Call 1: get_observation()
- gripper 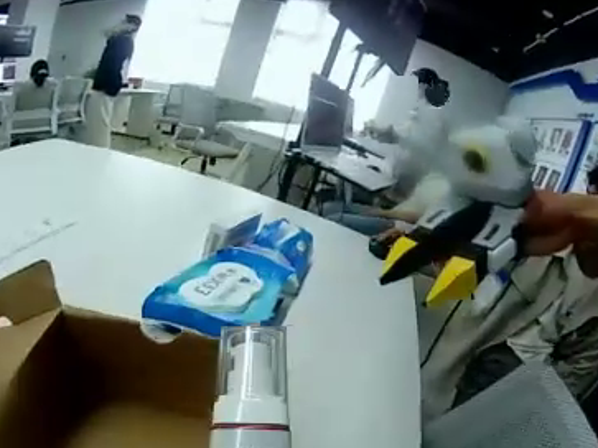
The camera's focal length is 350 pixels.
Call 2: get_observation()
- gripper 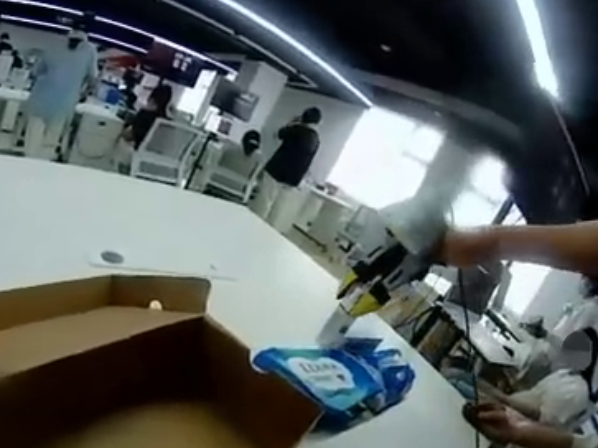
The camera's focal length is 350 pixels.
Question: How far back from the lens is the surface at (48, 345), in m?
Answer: 0.22

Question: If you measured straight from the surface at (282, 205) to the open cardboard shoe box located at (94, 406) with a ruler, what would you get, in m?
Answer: 3.69

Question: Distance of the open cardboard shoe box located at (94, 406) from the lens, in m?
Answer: 0.23

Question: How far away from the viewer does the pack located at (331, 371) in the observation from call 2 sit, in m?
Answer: 0.44

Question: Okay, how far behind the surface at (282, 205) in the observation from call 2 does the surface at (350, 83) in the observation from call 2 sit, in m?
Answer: 1.01

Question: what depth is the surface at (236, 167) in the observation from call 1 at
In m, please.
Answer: 2.35

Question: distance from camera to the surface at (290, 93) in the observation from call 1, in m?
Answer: 4.29

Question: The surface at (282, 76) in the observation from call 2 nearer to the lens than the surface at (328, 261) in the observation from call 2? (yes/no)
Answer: no

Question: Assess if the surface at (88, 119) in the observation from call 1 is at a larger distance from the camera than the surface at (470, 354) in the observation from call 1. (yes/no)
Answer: yes

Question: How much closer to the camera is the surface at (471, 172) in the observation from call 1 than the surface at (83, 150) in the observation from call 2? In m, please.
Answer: 2.24

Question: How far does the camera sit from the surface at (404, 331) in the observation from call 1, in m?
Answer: 0.48

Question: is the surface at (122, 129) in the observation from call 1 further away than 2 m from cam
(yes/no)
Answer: yes

